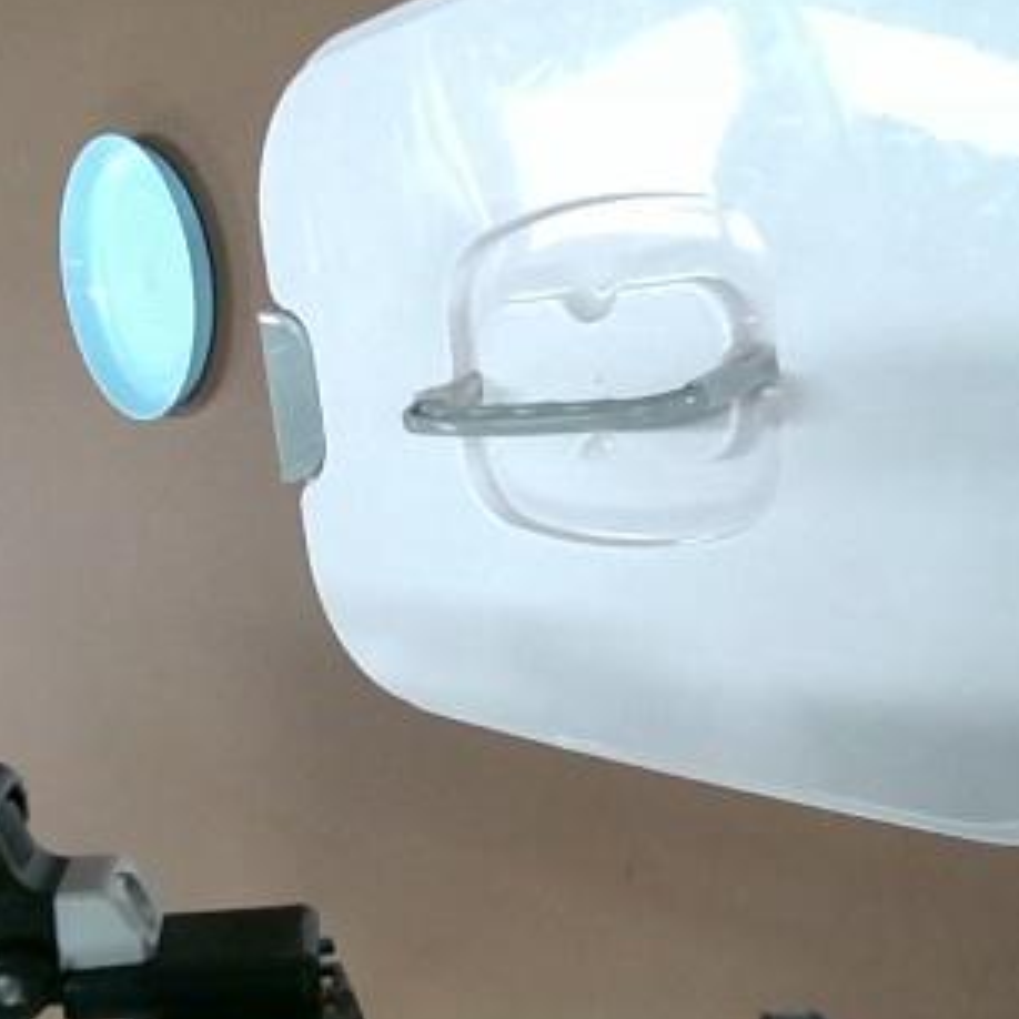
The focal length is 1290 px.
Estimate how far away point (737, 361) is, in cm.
33.3
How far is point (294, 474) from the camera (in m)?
0.49
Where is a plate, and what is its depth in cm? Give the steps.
Position in the image: (134, 251)
Endpoints: (136, 144), (136, 417)
Span in pixels = 417 - 144 = 273 px
True span ≈ 18.3 cm
Distance from the camera = focal length * true span / span in pixels = 1290 * 18.3 / 273 = 86.5 cm
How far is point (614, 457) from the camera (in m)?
0.38
